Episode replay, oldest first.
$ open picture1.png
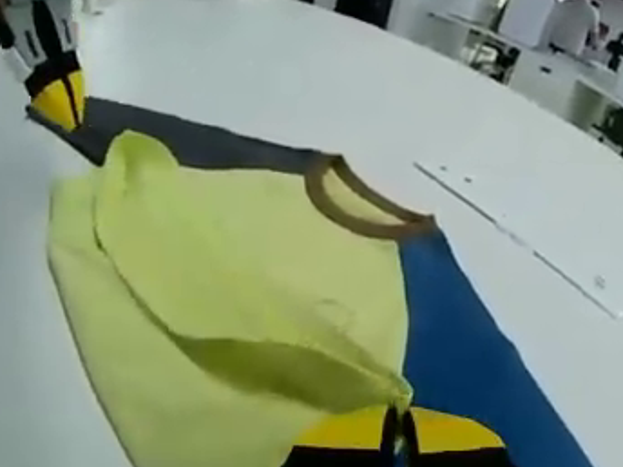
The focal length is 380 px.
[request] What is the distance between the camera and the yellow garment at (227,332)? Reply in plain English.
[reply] Looks like 23.3 cm.
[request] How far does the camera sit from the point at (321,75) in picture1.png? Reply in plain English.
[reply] It's about 64.7 cm away.
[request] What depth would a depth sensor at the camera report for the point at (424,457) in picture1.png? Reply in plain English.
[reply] About 7.4 cm from the camera.
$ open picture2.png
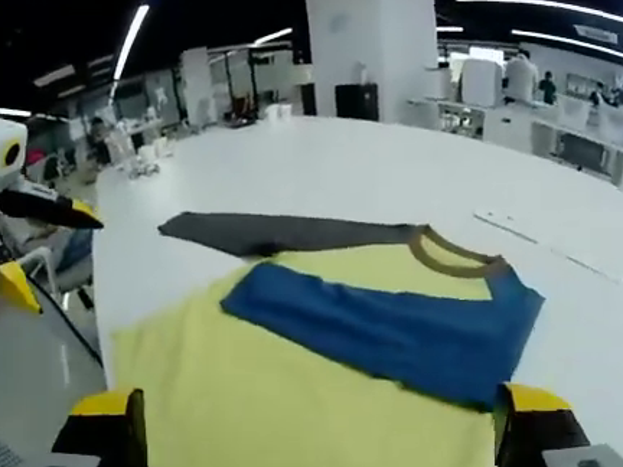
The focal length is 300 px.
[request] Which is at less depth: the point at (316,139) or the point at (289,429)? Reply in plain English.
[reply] That's the point at (289,429).
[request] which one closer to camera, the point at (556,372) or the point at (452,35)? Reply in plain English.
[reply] The point at (556,372).
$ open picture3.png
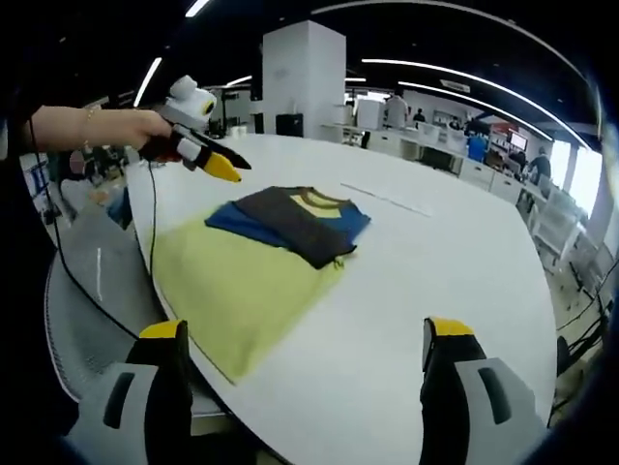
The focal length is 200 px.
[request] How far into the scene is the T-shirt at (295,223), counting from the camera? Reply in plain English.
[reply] The camera is 42.0 cm from the T-shirt at (295,223).
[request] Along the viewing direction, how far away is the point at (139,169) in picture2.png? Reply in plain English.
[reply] I'd estimate 101.6 cm.
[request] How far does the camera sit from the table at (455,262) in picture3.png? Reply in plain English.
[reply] That's 32.7 cm.
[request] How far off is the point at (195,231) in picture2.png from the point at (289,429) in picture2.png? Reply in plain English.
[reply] It's about 40.4 cm.
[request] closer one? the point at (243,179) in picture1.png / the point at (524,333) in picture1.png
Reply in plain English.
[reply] The point at (524,333) in picture1.png is the nearer one.
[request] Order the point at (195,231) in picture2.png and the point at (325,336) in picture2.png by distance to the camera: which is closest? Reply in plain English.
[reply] Closer: the point at (325,336) in picture2.png
